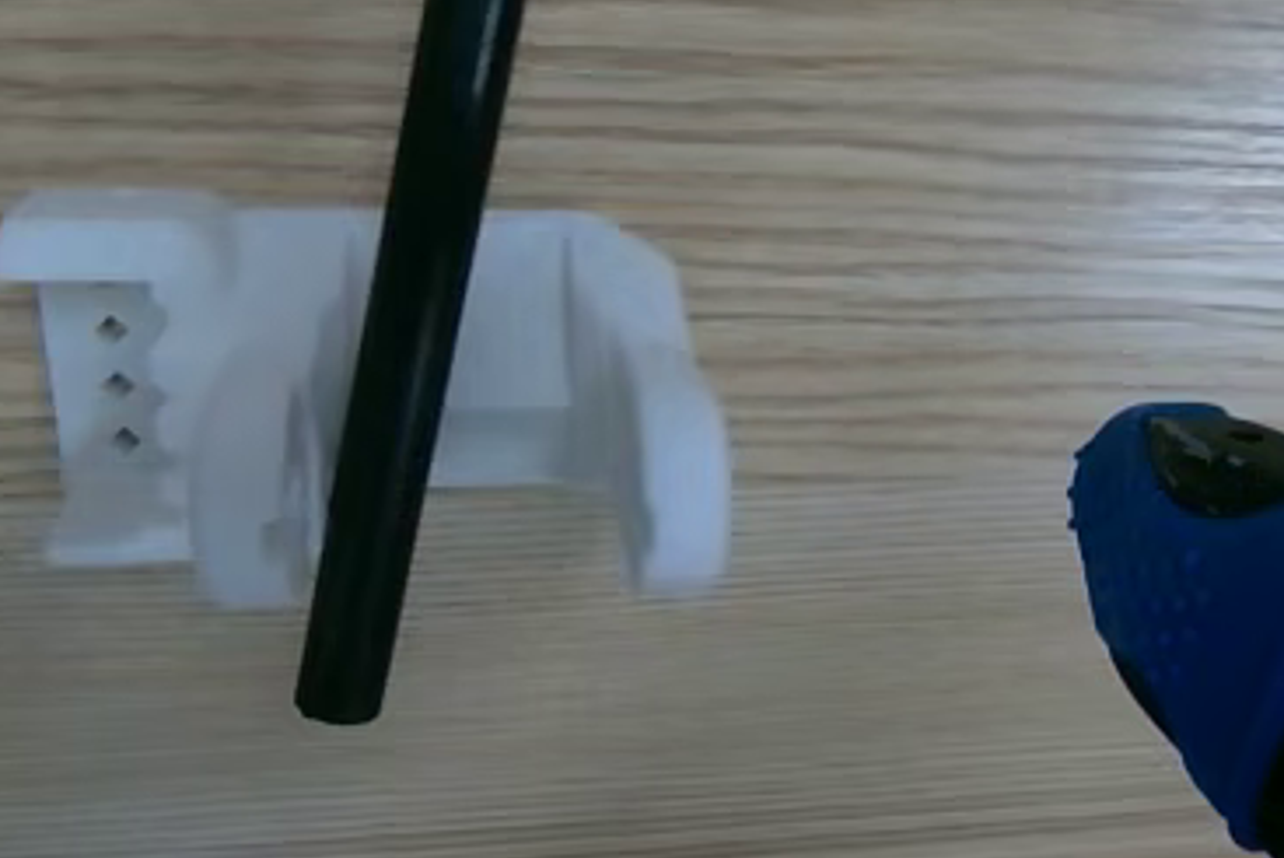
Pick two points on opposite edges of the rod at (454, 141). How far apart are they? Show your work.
Real span ~ 1.1 cm
Endpoints: (402, 131), (494, 150)
Span in pixels = sqrt((494 - 402)**2 + (150 - 131)**2) = 94 px
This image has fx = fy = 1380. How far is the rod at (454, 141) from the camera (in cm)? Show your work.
Depth = focal length * real span / span in pixels = 1380 * 1.1 / 94 = 16.1 cm
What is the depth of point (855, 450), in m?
0.216
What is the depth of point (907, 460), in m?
0.218
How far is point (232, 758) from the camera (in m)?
0.226
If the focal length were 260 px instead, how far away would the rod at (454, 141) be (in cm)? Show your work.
Depth = focal length * real span / span in pixels = 260 * 1.1 / 94 = 3.0 cm
